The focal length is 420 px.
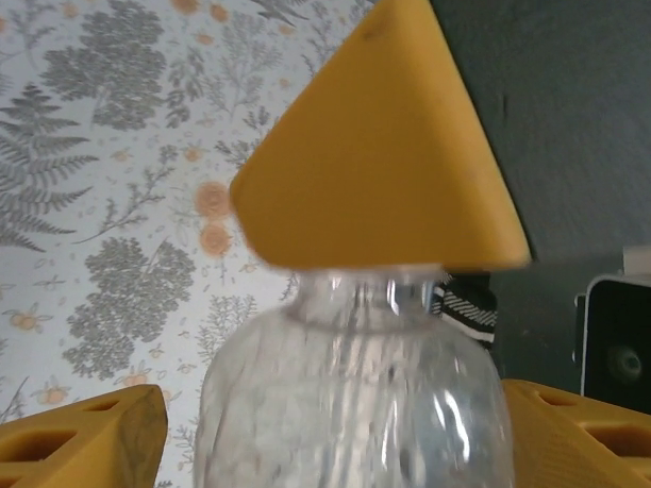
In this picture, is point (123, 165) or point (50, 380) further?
point (123, 165)

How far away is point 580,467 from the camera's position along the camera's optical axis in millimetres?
63

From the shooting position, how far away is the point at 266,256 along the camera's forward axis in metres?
0.07

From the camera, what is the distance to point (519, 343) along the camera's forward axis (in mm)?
532

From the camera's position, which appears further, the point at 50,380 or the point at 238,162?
the point at 238,162

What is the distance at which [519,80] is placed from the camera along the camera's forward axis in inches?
1.97

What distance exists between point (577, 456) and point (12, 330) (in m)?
0.38

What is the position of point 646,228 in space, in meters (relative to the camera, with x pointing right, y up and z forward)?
(0.038, 0.002, 0.050)

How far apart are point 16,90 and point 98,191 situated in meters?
0.11

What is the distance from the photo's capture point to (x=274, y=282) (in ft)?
1.38

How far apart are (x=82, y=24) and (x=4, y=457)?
465 millimetres

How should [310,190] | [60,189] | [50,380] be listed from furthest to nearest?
1. [60,189]
2. [50,380]
3. [310,190]

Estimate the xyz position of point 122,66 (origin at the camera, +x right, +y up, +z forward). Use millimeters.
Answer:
(-203, 178, 415)

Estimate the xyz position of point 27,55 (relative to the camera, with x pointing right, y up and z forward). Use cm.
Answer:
(-27.4, 17.3, 37.7)

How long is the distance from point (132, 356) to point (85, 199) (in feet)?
0.47

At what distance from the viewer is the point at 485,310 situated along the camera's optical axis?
0.50 metres

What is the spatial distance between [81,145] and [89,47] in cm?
10.8

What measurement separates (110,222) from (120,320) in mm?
88

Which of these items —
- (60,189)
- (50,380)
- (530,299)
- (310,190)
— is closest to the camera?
(310,190)

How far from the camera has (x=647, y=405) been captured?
37.7 centimetres

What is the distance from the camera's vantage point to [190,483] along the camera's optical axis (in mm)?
337

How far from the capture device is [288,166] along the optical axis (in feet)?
0.20

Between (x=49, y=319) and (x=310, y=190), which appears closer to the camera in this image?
(x=310, y=190)
